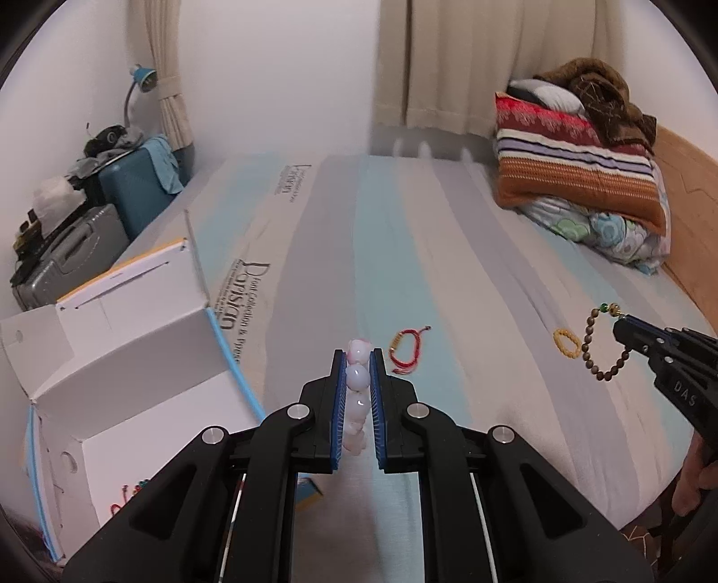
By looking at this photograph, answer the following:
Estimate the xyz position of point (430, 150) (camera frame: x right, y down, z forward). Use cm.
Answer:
(32.6, -64.4, 108.0)

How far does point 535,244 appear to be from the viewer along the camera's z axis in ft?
2.23

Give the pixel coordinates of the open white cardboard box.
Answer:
[117, 359]

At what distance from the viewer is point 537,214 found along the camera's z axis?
2.522 feet

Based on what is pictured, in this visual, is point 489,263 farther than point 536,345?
Yes

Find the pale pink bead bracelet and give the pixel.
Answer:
(357, 381)

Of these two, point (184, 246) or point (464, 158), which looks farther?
point (464, 158)

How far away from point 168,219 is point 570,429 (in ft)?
3.74

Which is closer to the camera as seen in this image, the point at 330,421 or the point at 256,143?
the point at 330,421

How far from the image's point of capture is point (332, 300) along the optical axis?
0.48m

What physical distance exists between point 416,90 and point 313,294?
863mm

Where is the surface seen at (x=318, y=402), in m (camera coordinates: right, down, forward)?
(-0.012, 0.035, 0.083)

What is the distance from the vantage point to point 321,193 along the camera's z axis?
829 mm

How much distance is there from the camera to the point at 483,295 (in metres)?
0.50

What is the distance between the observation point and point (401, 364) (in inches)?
14.86

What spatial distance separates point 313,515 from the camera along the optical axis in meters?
0.23

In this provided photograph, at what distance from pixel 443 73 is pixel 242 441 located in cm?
116.9

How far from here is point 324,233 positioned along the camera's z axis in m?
0.66

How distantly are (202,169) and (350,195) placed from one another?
29.79 inches
